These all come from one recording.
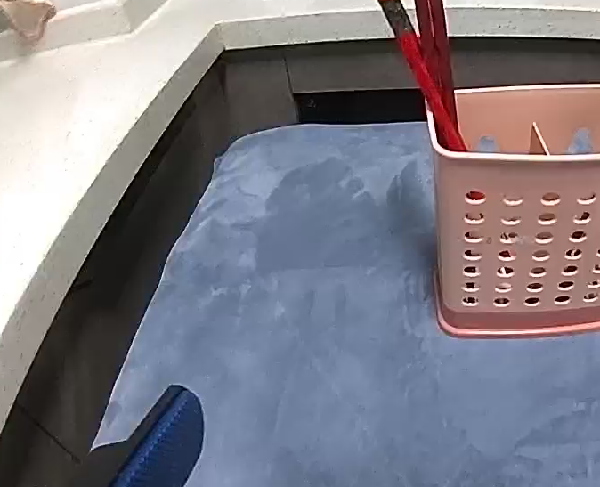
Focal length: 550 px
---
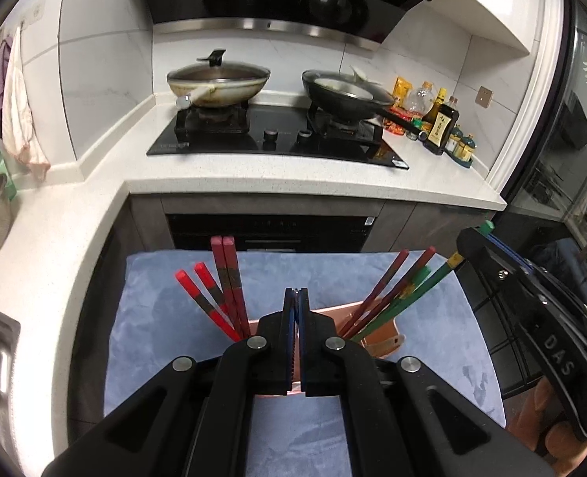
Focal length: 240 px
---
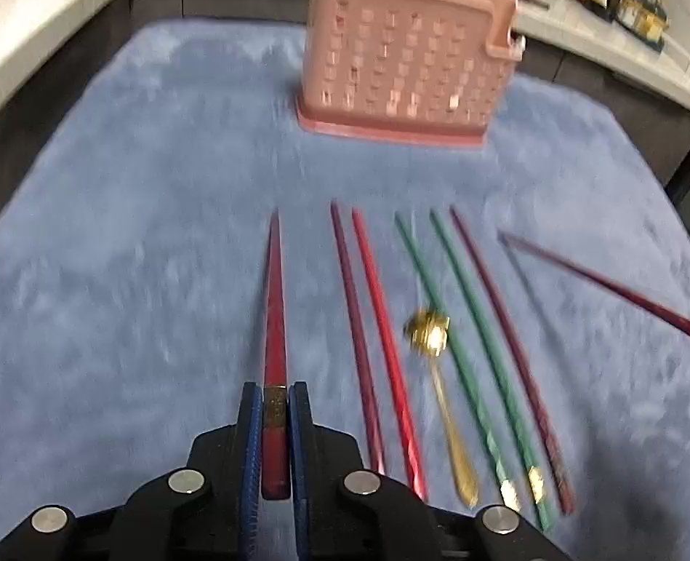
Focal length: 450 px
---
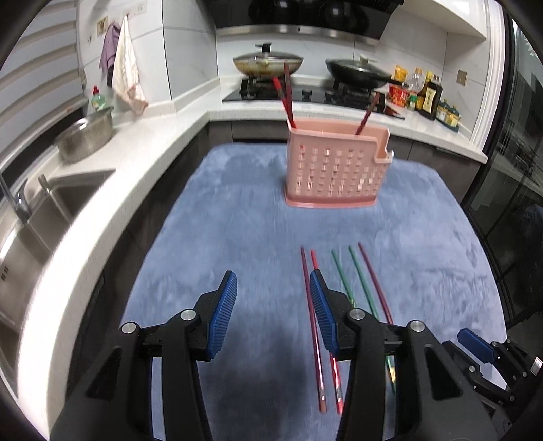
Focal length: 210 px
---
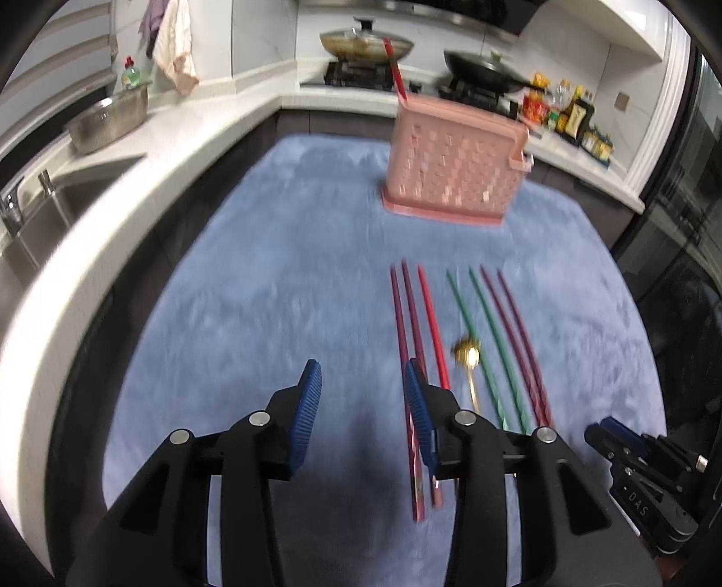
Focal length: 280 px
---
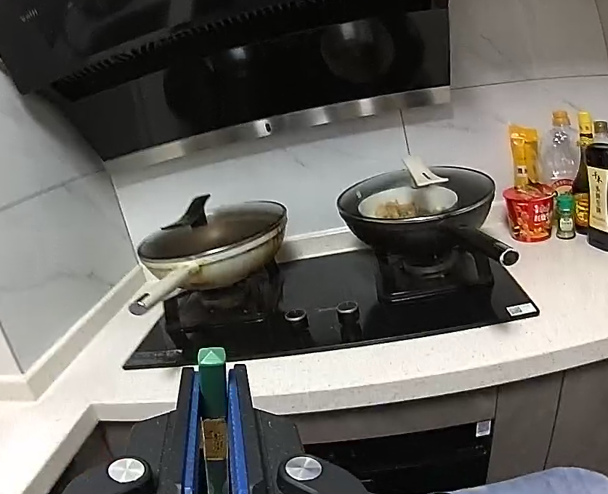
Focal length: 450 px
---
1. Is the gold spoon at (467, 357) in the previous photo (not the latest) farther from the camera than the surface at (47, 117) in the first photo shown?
No.
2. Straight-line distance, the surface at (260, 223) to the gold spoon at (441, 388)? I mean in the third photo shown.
162mm.
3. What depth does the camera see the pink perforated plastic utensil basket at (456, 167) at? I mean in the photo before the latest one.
297mm.
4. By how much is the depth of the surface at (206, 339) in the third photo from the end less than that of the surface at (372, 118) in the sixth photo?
1015mm.
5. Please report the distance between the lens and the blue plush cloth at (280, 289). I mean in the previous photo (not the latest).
264mm.
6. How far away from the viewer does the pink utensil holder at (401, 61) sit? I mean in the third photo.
330mm.
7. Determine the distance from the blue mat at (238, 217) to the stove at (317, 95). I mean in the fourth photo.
744mm.
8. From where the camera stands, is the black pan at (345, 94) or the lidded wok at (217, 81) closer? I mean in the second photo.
The lidded wok.
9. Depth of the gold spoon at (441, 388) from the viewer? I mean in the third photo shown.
257mm.
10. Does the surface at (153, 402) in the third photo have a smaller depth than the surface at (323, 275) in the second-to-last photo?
Yes.
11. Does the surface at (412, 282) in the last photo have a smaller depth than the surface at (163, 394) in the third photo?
No.
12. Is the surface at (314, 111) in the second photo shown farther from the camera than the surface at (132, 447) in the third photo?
Yes.
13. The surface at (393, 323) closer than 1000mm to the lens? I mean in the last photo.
Yes.
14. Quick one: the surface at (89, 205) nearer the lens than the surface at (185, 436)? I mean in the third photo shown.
No.
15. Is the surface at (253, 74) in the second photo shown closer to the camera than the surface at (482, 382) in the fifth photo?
No.
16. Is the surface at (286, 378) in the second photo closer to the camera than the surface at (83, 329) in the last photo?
Yes.
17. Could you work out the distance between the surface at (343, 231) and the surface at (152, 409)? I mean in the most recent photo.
669mm.
